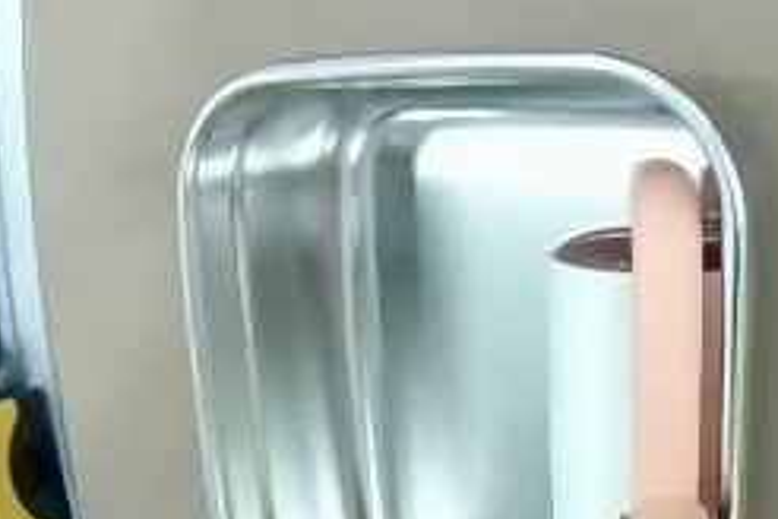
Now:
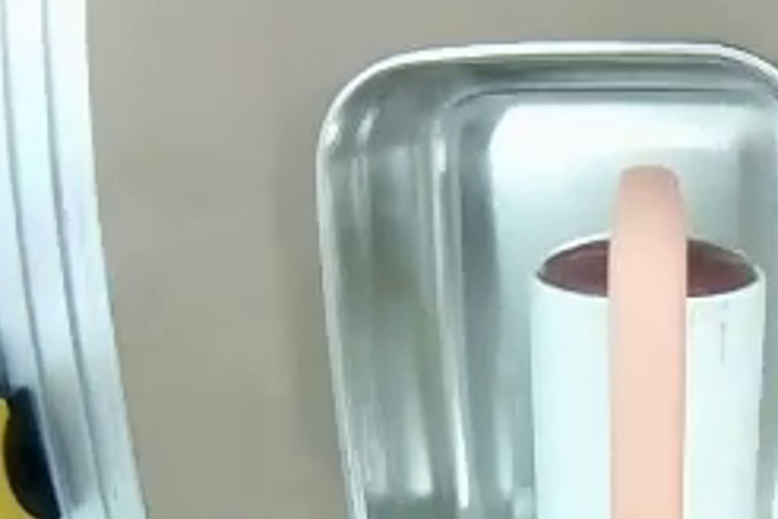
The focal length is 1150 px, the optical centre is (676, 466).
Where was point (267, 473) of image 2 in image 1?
[195, 513]
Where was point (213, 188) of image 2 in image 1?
[139, 204]
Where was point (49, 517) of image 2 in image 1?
out of view
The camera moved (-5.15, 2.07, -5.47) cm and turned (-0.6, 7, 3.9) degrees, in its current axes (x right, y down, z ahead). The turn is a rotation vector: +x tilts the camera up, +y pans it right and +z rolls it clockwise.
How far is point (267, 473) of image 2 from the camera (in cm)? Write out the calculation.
In image 1: (195, 513)
Lens distortion: too large to triangulate
Depth ~ 37.4 cm
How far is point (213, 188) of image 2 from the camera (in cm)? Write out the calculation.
In image 1: (139, 204)
Lens distortion: too large to triangulate
Depth ~ 33.9 cm
